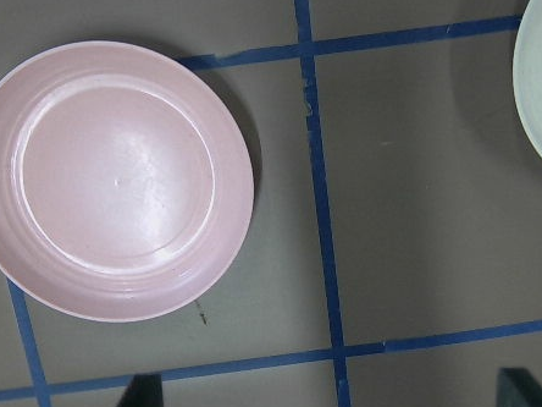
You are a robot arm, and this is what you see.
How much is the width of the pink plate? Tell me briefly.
Roughly 20.6 cm.
